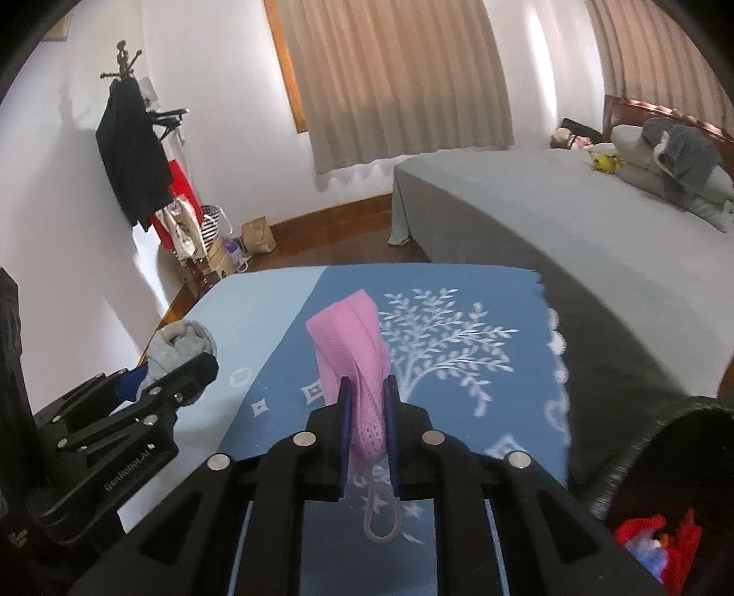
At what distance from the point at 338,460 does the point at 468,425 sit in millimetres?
174

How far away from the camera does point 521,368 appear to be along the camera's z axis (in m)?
0.240

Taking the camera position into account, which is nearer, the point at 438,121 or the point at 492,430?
the point at 492,430

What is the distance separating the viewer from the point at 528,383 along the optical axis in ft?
0.737

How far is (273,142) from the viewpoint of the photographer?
5.557ft

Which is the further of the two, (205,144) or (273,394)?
(205,144)

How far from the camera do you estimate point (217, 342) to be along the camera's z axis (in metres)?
0.374

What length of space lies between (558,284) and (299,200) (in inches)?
76.38

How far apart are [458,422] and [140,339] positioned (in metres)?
1.480

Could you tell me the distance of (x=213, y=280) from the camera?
150.4cm

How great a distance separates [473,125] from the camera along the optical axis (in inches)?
69.65

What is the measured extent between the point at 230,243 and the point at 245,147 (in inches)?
28.94

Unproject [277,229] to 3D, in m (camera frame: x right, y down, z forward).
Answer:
(-0.711, -0.650, 2.078)

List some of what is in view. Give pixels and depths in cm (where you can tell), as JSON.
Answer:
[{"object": "pink mask", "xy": [353, 339], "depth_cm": 13.4}, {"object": "bin", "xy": [665, 454]}]

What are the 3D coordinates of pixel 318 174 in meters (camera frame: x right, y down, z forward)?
(-0.354, -0.988, 1.828)

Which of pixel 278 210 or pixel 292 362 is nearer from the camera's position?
pixel 292 362

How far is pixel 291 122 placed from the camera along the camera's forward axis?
5.336 ft

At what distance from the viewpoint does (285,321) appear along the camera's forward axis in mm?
379
